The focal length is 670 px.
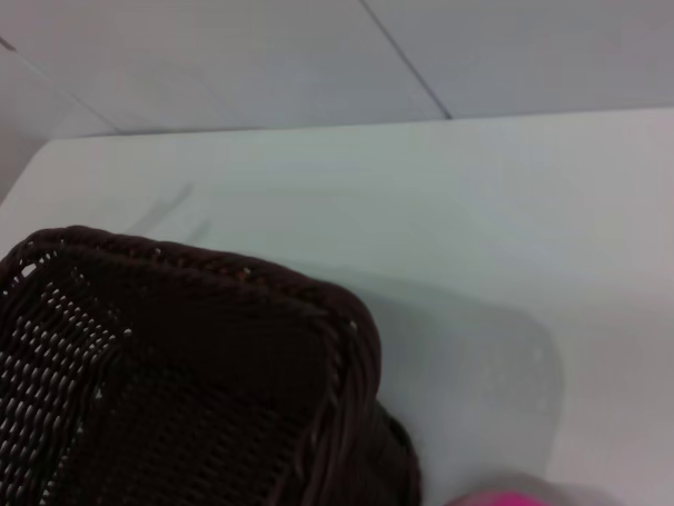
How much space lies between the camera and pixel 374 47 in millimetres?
380

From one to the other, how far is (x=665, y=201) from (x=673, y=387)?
91 mm

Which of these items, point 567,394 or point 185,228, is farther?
point 185,228

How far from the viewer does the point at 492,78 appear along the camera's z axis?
0.368 metres

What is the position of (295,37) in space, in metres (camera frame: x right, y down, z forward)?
(-0.025, -0.128, 0.401)

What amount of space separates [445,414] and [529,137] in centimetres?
16.4

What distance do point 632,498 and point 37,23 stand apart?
1.632 ft

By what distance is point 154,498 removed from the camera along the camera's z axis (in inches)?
15.12

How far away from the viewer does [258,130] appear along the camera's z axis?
0.533m

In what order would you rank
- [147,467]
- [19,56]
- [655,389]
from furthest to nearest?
[19,56] > [147,467] > [655,389]

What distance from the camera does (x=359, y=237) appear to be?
41.4cm

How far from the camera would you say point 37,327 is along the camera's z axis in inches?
16.23

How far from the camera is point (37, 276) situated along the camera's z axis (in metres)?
0.404

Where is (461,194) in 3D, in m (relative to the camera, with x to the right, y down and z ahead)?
(0.072, -0.034, 0.387)

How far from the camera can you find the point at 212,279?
30.1cm

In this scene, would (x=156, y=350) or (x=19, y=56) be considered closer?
(x=156, y=350)

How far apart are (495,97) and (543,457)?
19.9 centimetres

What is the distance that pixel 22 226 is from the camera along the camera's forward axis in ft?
2.255

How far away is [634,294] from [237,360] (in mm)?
199

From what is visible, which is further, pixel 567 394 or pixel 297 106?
pixel 297 106

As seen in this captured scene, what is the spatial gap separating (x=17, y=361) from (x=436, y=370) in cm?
25.0

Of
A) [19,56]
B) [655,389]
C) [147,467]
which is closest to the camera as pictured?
[655,389]

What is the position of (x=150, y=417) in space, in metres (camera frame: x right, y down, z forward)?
(-0.114, 0.101, 0.416)
